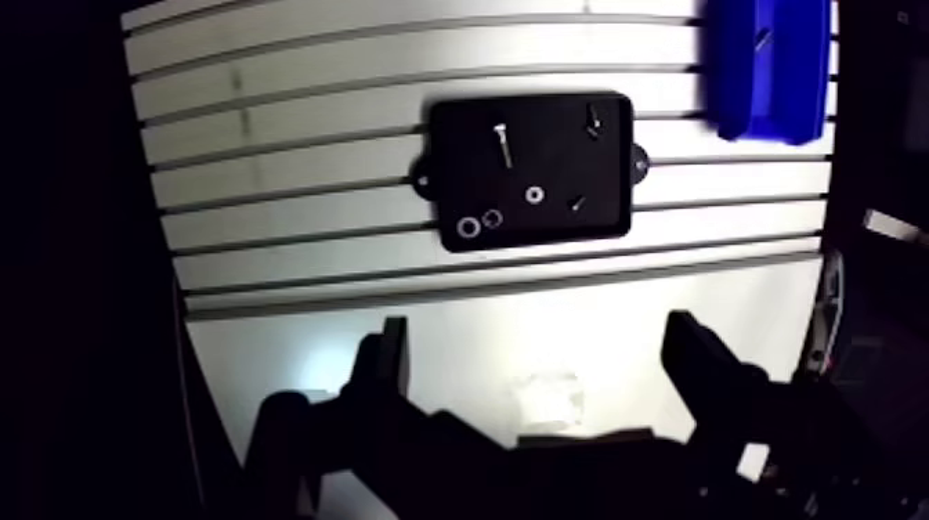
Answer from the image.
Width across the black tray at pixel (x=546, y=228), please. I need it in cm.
15.1 cm
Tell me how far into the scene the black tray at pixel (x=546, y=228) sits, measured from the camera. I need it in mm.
540 mm
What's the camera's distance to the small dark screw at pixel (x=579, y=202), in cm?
52.7 cm
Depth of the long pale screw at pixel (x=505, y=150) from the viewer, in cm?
49.8 cm
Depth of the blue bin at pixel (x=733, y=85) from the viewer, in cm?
44.9 cm
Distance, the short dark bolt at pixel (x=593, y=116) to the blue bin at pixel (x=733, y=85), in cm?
15.1 cm
